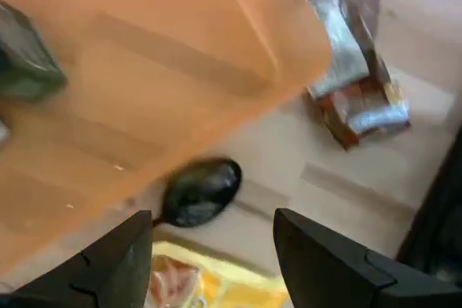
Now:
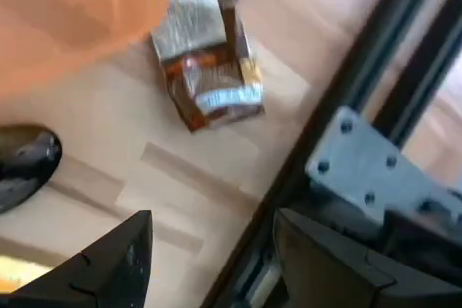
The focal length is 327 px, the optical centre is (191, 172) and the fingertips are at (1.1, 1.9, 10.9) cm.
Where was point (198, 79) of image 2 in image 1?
[347, 107]
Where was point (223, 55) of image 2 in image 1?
[367, 85]
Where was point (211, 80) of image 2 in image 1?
[359, 106]
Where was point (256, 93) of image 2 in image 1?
[402, 110]
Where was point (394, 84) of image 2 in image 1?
out of view
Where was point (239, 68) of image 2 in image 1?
[383, 93]
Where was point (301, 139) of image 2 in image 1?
[454, 147]
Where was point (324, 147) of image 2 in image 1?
out of view
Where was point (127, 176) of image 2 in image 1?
[292, 192]
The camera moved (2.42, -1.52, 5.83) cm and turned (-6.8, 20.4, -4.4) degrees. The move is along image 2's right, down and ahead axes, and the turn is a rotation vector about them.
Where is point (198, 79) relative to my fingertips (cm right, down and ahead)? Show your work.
Match in image 1: (347, 107)
Lens distortion: small, but the point shifts too little to triangulate reliably
Depth ≈ 17.6 cm
Right of the camera = (x - centre x) × depth / focal length = (198 - 191) × 17.6 / 327 = 0.4 cm
Down from the camera = (y - centre y) × depth / focal length = (79 - 172) × 17.6 / 327 = -5.0 cm
From the fingertips = (right, down, depth) - fingertips = (0.4, -5.0, 17.6) - (1.1, 1.9, 10.9) = (-0.7, -6.9, 6.7) cm
Would closing now pinch that exact spot? no
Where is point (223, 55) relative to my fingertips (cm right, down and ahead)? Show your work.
Match in image 1: (367, 85)
Lens distortion: small, but the point shifts too little to triangulate reliably
Depth ≈ 17.5 cm
Right of the camera = (x - centre x) × depth / focal length = (223 - 191) × 17.5 / 327 = 1.7 cm
Down from the camera = (y - centre y) × depth / focal length = (55 - 172) × 17.5 / 327 = -6.3 cm
From the fingertips = (right, down, depth) - fingertips = (1.7, -6.3, 17.5) - (1.1, 1.9, 10.9) = (0.6, -8.2, 6.6) cm
Would closing now pinch that exact spot? no
